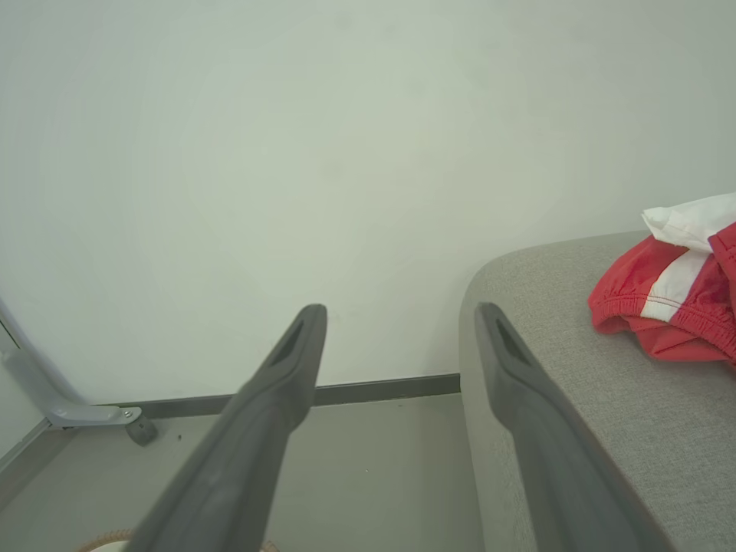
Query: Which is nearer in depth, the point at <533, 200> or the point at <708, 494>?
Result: The point at <708, 494>, it seems.
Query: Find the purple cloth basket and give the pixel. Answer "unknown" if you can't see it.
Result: unknown
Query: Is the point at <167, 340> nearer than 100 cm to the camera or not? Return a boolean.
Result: true
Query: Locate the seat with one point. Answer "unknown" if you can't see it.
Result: <660, 429>
